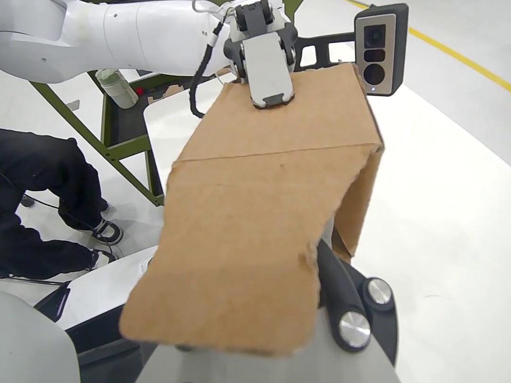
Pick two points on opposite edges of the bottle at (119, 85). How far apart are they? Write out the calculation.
Physical size ~ 7.6 cm
Edges: (107, 94), (126, 80)
Apparent size = sqrt((126 - 107)**2 + (94 - 80)**2) = 24 px
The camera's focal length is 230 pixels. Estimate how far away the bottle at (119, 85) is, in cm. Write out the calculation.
Distance from the camera = focal length * physical size / apparent size = 230 * 7.6 / 24 = 72.8 cm
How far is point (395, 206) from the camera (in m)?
0.375
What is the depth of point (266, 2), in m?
0.136
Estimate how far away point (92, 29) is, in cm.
23.2
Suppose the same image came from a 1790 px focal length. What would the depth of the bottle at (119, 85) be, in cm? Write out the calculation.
Distance from the camera = focal length * physical size / apparent size = 1790 * 7.6 / 24 = 566.8 cm
